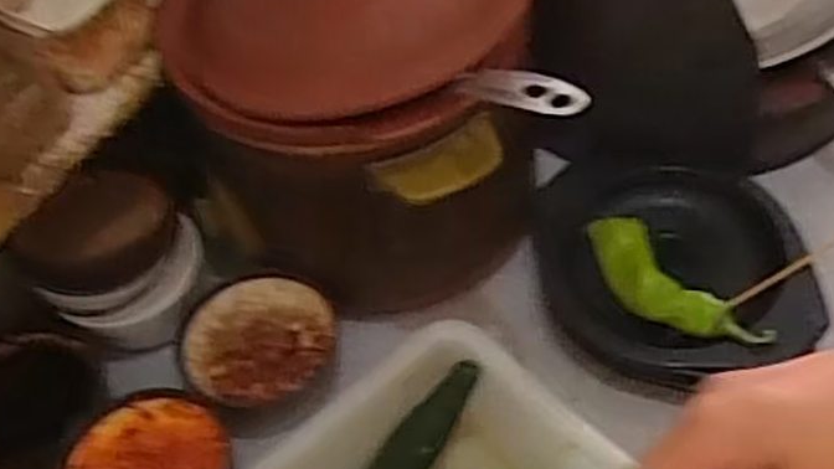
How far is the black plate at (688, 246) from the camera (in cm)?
69.8
